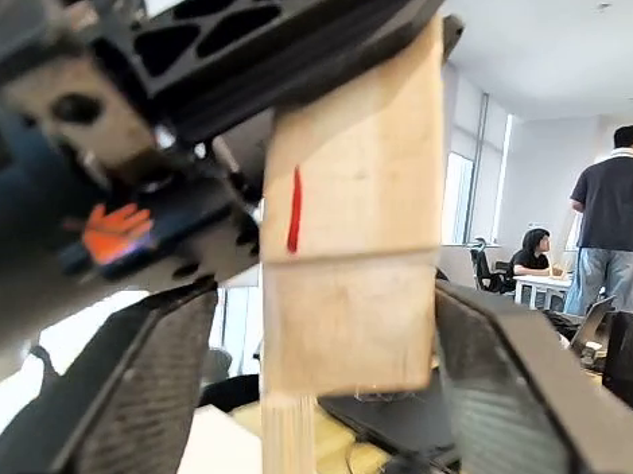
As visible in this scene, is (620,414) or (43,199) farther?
(43,199)

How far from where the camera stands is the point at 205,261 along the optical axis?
111 millimetres

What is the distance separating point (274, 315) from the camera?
0.09m

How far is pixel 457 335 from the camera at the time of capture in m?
0.08

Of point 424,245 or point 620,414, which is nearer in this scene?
point 620,414

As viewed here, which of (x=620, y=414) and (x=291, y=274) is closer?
(x=620, y=414)

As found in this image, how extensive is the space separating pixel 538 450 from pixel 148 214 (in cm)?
9.1

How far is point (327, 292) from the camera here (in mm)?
90

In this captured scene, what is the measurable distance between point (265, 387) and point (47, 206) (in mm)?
66

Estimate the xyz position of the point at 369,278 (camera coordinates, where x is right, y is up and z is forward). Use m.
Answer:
(0.012, -0.009, 0.091)

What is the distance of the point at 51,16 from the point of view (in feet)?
0.26

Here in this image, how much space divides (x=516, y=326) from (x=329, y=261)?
41 mm

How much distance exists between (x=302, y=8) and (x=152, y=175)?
0.05 metres

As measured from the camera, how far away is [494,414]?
0.07 metres

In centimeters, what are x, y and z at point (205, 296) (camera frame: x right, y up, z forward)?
(-2.6, -1.4, 9.4)

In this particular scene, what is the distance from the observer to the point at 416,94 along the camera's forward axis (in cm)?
9.2

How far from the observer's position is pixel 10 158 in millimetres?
95

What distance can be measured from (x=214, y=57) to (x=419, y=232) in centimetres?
5.6

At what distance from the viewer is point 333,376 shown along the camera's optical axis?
8.7 centimetres

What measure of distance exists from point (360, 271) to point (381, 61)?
4.6cm

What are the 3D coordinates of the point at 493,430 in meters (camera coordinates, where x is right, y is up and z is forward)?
(0.030, -0.032, 0.066)
